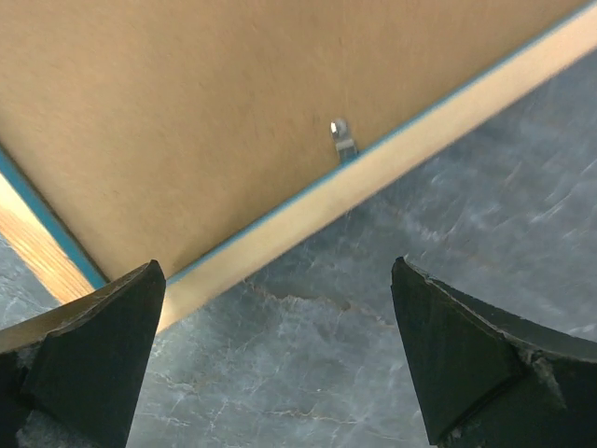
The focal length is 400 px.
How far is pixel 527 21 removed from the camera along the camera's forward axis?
0.16 meters

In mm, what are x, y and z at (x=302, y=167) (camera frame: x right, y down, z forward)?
(1, -23, 164)

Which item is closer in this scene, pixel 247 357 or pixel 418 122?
pixel 418 122

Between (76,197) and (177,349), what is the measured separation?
80 mm

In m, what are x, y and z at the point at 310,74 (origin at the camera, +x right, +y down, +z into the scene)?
(0.004, -0.059, 0.159)

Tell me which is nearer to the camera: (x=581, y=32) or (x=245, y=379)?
(x=581, y=32)

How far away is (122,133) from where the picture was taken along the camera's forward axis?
154 millimetres

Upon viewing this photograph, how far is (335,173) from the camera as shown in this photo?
0.511 feet

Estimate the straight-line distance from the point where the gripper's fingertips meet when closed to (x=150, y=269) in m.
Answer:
0.04

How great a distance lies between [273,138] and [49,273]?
0.10 metres

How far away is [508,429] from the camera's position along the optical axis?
7.5 centimetres

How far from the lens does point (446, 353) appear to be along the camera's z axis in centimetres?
10.2

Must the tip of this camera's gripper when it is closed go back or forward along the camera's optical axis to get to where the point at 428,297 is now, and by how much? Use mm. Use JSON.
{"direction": "back", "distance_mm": 35}

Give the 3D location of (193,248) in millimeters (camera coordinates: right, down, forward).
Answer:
(-44, 10, 166)

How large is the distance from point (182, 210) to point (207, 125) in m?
0.04

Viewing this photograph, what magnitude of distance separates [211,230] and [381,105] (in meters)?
0.09

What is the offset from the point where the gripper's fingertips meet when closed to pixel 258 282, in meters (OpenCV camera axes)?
(-0.010, 0.009, 0.030)

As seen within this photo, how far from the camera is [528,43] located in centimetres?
16.1

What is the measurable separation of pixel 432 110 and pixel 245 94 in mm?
72

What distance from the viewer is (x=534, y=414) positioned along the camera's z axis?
0.07m

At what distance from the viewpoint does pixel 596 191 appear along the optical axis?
0.621 ft

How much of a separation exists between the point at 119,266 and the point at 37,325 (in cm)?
7.9

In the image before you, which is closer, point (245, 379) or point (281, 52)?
point (281, 52)

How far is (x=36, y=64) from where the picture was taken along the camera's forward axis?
144 millimetres

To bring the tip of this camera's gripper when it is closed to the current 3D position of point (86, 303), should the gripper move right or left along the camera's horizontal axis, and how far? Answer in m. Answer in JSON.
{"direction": "left", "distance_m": 0.045}
